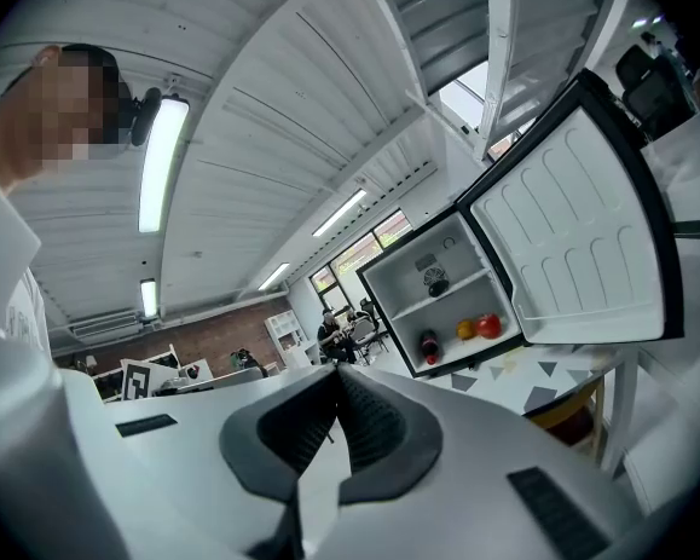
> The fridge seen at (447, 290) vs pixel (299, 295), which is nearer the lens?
the fridge seen at (447, 290)
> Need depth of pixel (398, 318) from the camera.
0.67 metres
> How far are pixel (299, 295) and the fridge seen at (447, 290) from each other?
4.70 metres
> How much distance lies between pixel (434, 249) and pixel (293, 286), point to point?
4.58 metres
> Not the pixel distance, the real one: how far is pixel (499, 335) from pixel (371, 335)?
3.02 metres
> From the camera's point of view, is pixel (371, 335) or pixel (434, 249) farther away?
pixel (371, 335)
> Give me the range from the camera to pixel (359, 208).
3.85 metres
